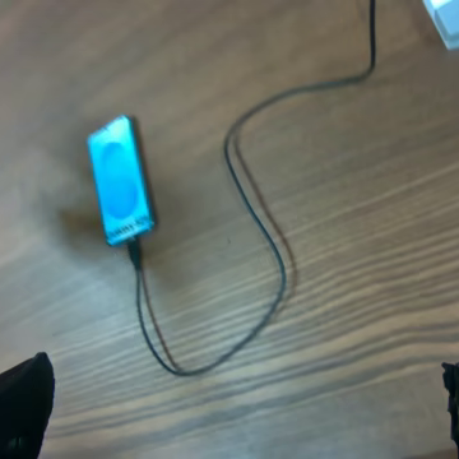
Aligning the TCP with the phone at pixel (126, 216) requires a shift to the left.
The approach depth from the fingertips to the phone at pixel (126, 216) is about 360 millimetres.
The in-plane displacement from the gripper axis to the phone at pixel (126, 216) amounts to 145 millimetres left and 111 millimetres down.
